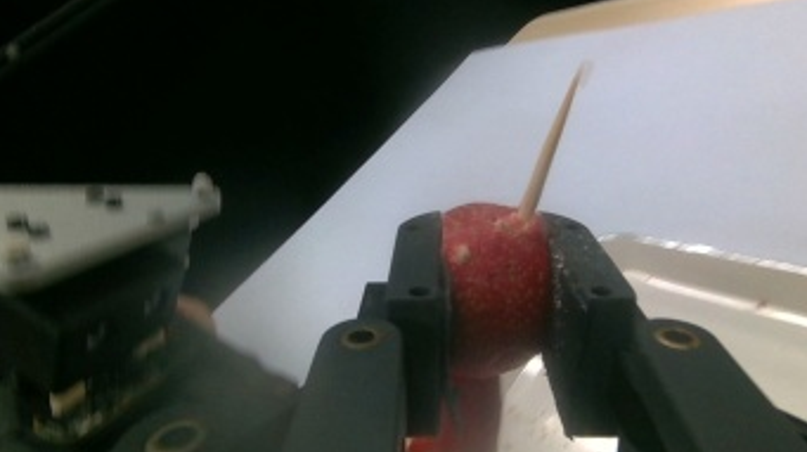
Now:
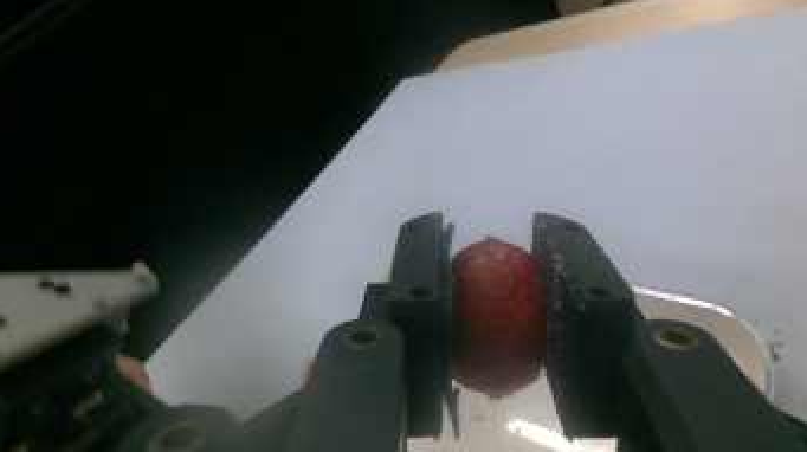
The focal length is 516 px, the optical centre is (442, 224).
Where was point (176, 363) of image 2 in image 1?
[229, 328]
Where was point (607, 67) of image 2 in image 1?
[709, 35]
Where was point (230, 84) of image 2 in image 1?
[287, 58]
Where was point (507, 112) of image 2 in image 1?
[590, 83]
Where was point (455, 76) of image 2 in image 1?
[528, 49]
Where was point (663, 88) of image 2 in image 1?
[783, 55]
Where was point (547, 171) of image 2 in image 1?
[642, 143]
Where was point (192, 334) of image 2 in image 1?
[246, 301]
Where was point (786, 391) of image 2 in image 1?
out of view
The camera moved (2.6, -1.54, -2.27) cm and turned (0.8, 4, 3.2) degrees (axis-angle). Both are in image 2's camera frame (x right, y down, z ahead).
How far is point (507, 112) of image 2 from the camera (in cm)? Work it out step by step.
Same point in image 1: (590, 83)
Lens distortion: small
With the camera's turn undone = (590, 83) rotated by (-0.8, -4, -3.2) degrees = (544, 86)
Parallax in x = 544 - 507 = 37 px
Pixels from centre = 544 - 442 = 102 px
Depth = (focal length · move right - pixels from centre · move ahead) / parallax = (516 · 2.6 - 102 · (-2.27)) / 37 = (1341.6 - (-231.54)) / 37 = 1573.14 / 37 = 42.5 cm
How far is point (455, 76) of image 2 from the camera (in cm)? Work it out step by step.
Same point in image 1: (528, 49)
Lens distortion: small
With the camera's turn undone = (528, 49) rotated by (-0.8, -4, -3.2) degrees = (482, 55)
Parallax in x = 482 - 455 = 27 px
Pixels from centre = 482 - 442 = 40 px
Depth = (focal length · move right - pixels from centre · move ahead) / parallax = (516 · 2.6 - 40 · (-2.27)) / 27 = (1341.6 - (-90.8)) / 27 = 1432.4 / 27 = 53.1 cm
